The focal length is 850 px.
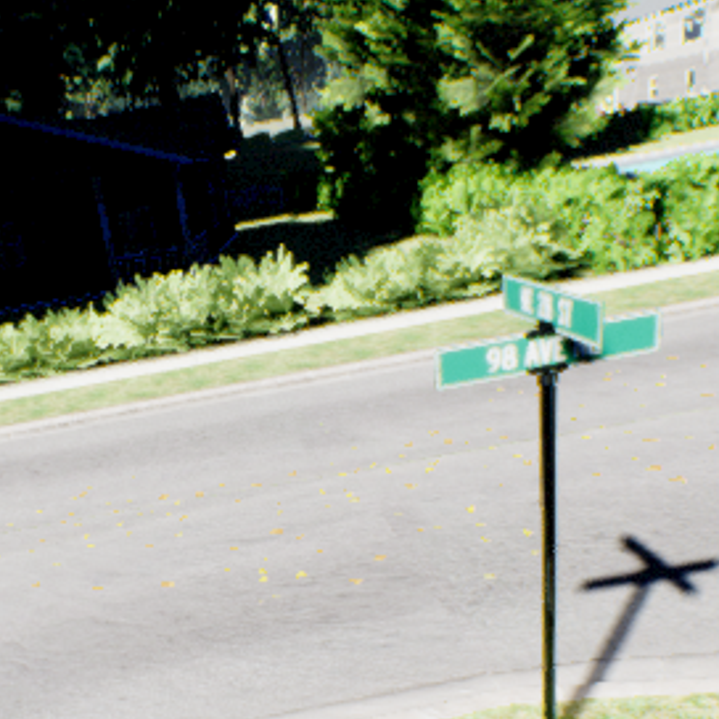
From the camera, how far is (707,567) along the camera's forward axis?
664 centimetres

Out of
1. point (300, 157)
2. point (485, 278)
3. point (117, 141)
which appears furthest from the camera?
point (300, 157)

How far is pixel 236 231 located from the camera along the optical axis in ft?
149

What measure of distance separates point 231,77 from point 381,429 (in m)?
68.3

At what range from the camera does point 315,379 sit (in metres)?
13.6

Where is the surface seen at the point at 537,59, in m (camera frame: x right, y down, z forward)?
(4.76, -8.26, 28.36)

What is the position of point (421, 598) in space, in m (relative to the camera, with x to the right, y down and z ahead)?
(0.47, 1.86, 6.53)

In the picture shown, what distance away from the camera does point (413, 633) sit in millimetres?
6051

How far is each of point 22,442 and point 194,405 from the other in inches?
106

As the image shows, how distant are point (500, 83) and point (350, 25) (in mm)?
15634

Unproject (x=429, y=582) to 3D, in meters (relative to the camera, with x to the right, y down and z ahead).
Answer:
(0.55, 1.80, 6.77)

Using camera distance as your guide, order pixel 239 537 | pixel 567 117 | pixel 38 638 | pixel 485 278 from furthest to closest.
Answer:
pixel 567 117, pixel 485 278, pixel 239 537, pixel 38 638

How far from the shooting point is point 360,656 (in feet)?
18.9

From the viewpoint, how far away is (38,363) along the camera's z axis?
625 inches

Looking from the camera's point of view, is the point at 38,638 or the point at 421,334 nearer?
the point at 38,638

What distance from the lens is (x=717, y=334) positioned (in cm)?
1318

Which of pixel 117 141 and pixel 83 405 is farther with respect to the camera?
pixel 117 141

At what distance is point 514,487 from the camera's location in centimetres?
848

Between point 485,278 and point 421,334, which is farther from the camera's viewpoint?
point 485,278

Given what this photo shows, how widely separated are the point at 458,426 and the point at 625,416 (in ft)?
5.76

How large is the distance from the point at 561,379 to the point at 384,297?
19.2 ft

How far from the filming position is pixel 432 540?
24.6 ft

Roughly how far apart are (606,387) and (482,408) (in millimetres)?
1512
